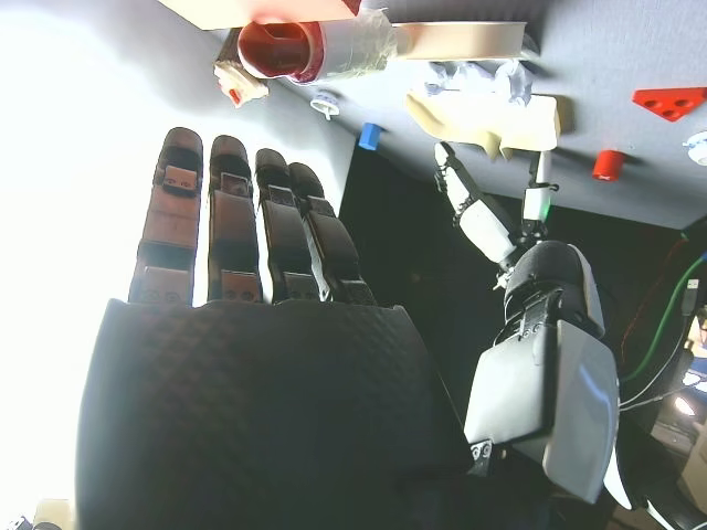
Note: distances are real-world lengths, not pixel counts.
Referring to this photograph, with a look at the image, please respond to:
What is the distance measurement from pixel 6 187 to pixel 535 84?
50.3 centimetres

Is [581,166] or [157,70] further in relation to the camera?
[581,166]

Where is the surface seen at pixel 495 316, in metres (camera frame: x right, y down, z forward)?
(0.334, 0.076, 0.837)

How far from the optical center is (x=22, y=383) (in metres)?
0.34

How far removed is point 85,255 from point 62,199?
60 millimetres

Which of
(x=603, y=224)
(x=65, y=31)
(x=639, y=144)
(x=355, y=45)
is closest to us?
(x=355, y=45)

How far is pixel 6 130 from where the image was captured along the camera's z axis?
11.46 inches

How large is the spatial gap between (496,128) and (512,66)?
0.512 feet

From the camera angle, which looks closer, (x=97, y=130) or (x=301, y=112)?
(x=97, y=130)

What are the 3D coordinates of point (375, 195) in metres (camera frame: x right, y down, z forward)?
(0.043, -0.197, 0.786)

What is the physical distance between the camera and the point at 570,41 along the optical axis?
25.4cm

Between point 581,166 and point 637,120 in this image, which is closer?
point 637,120

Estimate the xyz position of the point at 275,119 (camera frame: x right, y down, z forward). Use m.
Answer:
(-0.113, -0.233, 0.492)

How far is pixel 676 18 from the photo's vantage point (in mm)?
203

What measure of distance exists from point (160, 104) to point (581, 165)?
1.848 ft

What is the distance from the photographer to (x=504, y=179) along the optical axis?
67.1 cm

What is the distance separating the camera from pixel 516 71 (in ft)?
0.98

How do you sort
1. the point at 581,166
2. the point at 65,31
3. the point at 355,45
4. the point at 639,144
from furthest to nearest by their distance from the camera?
the point at 581,166 → the point at 639,144 → the point at 65,31 → the point at 355,45

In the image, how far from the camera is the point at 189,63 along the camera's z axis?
15.27 inches

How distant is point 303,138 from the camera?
1.757ft

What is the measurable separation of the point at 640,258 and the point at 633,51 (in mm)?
646

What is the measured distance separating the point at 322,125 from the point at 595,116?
37.5 cm

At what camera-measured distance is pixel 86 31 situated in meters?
0.31
